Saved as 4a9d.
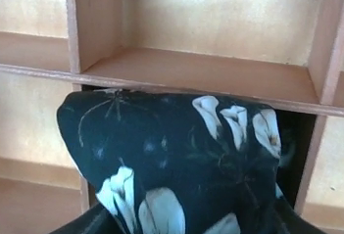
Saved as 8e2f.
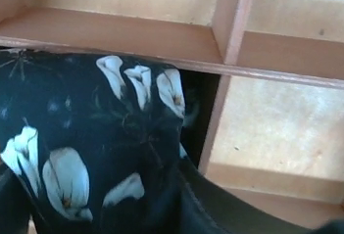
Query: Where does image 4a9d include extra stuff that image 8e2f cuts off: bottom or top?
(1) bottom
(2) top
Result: (2) top
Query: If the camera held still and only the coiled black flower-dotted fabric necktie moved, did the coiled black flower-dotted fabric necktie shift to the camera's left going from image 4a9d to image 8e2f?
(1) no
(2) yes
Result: (2) yes
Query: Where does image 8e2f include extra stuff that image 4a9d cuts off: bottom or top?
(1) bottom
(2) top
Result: (1) bottom
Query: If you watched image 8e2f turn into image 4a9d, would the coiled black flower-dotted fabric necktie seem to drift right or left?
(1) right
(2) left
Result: (1) right
